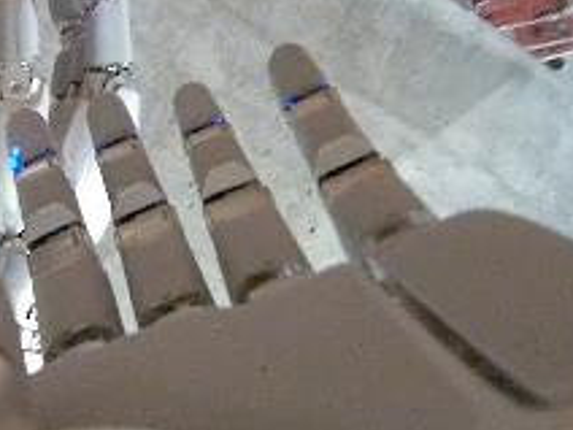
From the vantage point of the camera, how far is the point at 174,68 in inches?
36.41

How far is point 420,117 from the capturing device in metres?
1.107

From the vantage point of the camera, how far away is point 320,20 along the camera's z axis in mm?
1028

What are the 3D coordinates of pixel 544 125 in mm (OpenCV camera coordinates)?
(419, -147, 1206)

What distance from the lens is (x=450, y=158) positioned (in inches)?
44.57

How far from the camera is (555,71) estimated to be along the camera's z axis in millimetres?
1213

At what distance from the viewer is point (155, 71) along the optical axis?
912 mm

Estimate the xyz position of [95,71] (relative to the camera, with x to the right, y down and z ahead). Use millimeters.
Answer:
(-93, -65, 282)

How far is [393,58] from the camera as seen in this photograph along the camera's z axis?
1.085 meters

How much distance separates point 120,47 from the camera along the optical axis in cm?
28.3

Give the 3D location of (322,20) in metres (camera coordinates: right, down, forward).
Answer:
(0.050, -0.296, 1.030)

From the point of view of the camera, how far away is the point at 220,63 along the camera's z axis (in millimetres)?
957
